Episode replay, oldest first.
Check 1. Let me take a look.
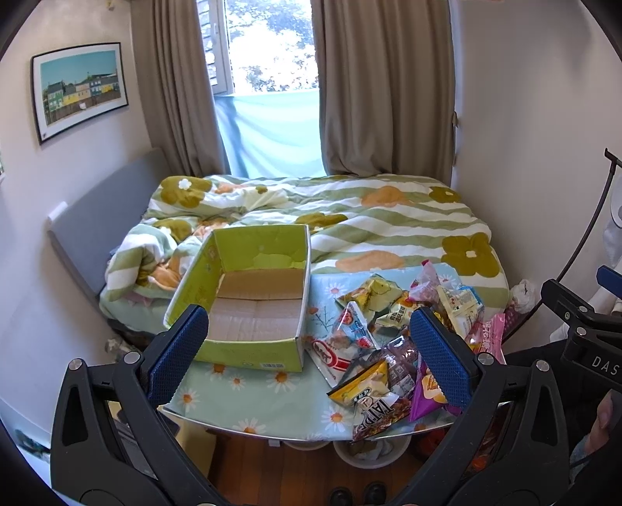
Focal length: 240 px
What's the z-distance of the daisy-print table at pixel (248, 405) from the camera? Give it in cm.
about 35.0 centimetres
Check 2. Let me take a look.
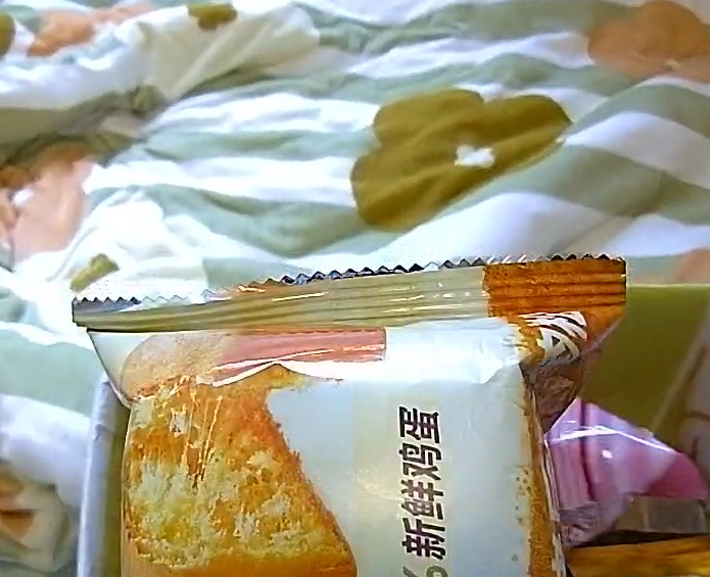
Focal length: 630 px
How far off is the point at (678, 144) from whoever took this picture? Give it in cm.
about 68.5 centimetres
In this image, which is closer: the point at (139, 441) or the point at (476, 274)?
the point at (139, 441)
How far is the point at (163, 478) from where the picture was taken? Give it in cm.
about 7.9 centimetres
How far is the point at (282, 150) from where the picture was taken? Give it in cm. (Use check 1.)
about 169.7 centimetres
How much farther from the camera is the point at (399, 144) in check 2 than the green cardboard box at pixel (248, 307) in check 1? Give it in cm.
19.3 centimetres
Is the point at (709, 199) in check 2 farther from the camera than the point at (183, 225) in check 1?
no
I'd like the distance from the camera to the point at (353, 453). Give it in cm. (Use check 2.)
about 7.9 centimetres
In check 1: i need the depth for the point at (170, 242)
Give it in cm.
about 92.9 centimetres
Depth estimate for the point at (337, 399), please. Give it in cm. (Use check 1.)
about 33.6 centimetres
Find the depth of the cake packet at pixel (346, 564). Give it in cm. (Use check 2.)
about 7.2 centimetres
